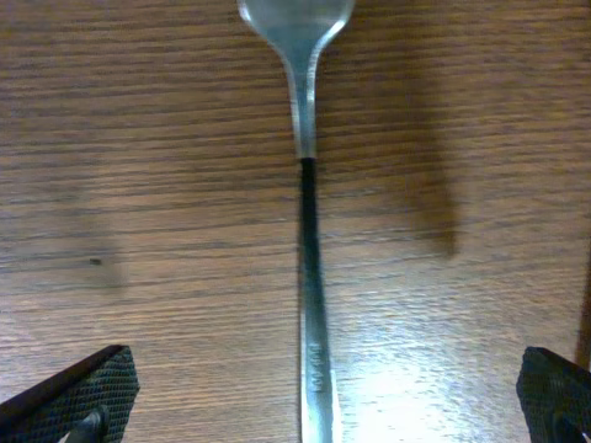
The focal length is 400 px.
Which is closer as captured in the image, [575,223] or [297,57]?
[297,57]

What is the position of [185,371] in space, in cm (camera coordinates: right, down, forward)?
(-3.3, 4.5, 12.3)

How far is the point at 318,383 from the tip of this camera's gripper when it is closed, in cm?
3.4

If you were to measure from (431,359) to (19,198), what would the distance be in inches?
4.98

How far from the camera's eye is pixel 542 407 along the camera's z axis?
8.1 centimetres

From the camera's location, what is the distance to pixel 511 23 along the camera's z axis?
0.327 feet

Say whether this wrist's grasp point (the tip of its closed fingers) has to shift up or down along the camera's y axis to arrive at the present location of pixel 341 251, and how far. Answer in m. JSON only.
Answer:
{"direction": "up", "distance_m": 0.026}

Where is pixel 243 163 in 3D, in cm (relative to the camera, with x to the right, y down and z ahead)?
(-1.4, -1.6, 10.8)

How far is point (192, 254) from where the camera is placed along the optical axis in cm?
11.3

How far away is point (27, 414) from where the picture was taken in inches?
2.59

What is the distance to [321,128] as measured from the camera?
0.106 meters

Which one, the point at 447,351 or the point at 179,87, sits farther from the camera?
the point at 447,351

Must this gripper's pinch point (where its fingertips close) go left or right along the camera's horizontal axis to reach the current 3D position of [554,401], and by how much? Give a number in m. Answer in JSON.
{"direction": "right", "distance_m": 0.046}

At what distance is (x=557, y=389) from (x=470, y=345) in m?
0.048

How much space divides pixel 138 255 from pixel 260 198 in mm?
37

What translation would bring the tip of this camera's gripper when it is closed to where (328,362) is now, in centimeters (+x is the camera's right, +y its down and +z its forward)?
(0.4, 0.9, 2.8)

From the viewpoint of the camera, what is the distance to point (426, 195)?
0.111 meters

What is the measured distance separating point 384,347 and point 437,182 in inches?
2.09

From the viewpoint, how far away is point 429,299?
119 mm

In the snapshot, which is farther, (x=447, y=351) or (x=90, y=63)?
(x=447, y=351)

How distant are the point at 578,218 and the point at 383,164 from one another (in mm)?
62

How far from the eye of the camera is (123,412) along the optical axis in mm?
94

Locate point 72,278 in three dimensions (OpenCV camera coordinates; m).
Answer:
(-0.062, 0.016, 0.115)

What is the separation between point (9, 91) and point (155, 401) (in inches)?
3.71

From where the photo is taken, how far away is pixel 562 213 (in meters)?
0.113
